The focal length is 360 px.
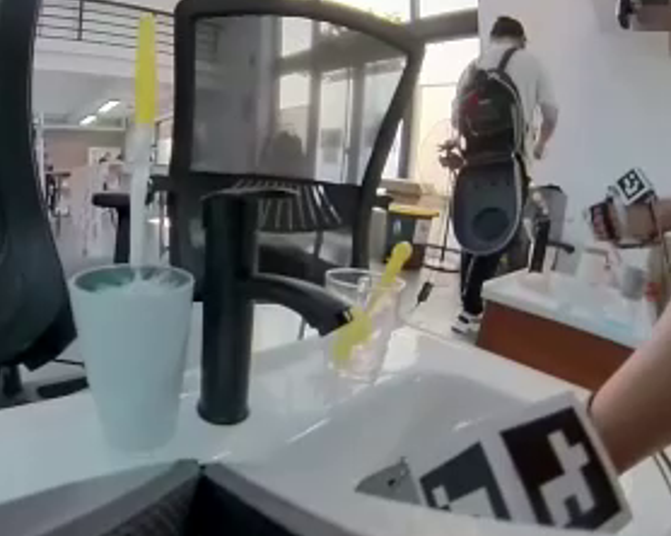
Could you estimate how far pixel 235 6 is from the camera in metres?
0.515

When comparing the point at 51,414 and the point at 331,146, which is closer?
the point at 51,414

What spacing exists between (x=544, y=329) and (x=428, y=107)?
12.676ft

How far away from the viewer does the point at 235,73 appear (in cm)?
59.2

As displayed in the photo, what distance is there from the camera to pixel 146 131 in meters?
0.203

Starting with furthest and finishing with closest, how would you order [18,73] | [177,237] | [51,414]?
[177,237]
[18,73]
[51,414]

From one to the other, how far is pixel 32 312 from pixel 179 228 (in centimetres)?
35.6

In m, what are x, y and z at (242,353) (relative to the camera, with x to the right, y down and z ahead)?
(-0.065, 0.063, 0.254)

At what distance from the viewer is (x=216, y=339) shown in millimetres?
245

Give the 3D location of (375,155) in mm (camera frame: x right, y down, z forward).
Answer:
(93, -242, 809)

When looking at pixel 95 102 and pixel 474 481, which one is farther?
pixel 95 102

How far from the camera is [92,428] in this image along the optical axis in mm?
204

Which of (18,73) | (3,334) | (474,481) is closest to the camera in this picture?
(474,481)

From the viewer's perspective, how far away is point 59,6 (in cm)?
338.5

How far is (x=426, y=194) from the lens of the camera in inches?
156.35

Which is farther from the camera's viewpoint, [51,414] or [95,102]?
[95,102]

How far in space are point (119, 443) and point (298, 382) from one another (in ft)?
0.577

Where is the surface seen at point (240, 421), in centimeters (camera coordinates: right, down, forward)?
(-6.9, 12.0, 26.3)

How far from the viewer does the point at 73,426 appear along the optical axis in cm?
19.8

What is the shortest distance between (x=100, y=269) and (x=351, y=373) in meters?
0.265

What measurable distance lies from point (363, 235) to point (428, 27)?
416.3 centimetres

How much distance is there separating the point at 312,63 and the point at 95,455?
2.209 feet

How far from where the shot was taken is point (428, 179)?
4012 mm
